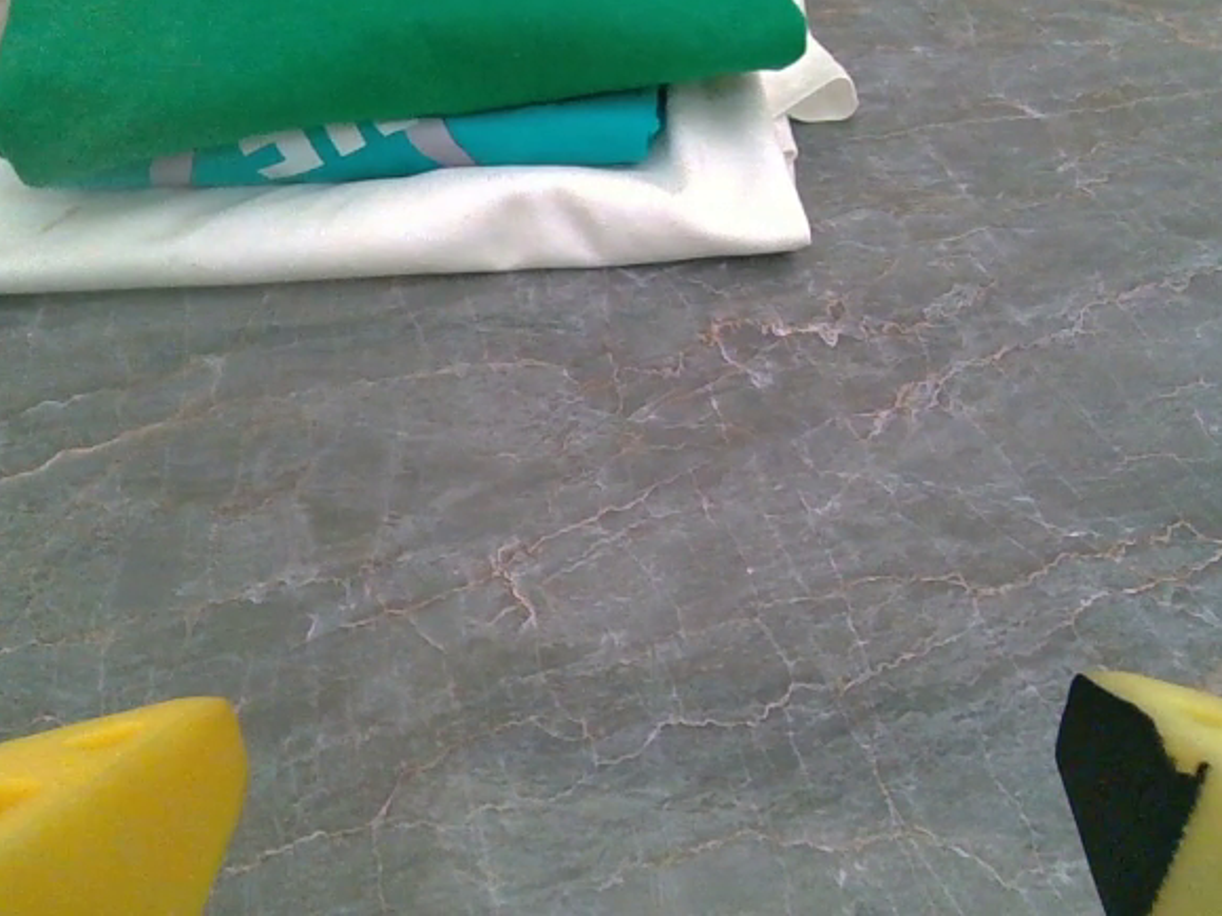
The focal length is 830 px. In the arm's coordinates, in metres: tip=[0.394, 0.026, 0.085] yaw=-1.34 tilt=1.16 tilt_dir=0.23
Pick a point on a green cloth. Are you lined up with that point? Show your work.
Green cloth: at (176, 28)
Going straight down, the gripper lands at: (660, 867)
Offset right in the image ~ -0.134 m
Offset up in the image ~ 0.203 m
Image right, in the arm's axes = (cos(yaw), sin(yaw)) = (cos(-1.34), sin(-1.34)) = (0.229, -0.973)
Image up, in the arm's axes = (-sin(yaw), cos(yaw)) = (0.973, 0.229)
Move = offset right * image right + offset up * image up = -0.134 * (0.229, -0.973) + 0.203 * (0.973, 0.229) = (0.167, 0.177) m
Goal = tip + move = (0.394, 0.026) + (0.167, 0.177) = (0.561, 0.203) m
Length of the move = sqrt(0.167**2 + 0.177**2) = 0.243 m
Lined up (within 0.02 m)? 0.243 >= 0.02, so no
